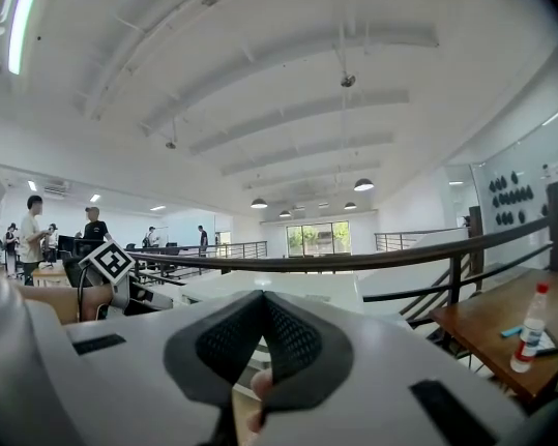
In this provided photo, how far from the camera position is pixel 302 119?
10.022 feet

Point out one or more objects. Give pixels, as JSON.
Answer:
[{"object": "bottle", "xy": [527, 338]}]

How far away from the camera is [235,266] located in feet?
3.181

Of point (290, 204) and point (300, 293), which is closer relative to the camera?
point (300, 293)

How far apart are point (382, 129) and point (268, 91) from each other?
2.960 m

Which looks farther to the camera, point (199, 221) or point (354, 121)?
point (199, 221)

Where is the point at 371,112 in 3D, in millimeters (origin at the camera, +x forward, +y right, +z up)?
(2713, 2056, 2372)

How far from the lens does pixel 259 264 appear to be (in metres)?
0.932

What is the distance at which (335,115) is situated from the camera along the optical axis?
2.924 meters

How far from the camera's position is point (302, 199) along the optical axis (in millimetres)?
6419

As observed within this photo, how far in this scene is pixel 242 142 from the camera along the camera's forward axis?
3714mm

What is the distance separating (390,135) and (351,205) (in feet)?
9.971

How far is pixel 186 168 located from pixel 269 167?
256.7cm

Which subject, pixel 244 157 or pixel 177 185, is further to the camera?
pixel 244 157

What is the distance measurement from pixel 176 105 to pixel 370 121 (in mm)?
4135

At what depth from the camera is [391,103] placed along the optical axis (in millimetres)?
2318

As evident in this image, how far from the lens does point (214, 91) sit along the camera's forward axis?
1.894 meters

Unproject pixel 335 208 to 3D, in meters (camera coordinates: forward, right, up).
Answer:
(6.259, 2.345, 0.582)
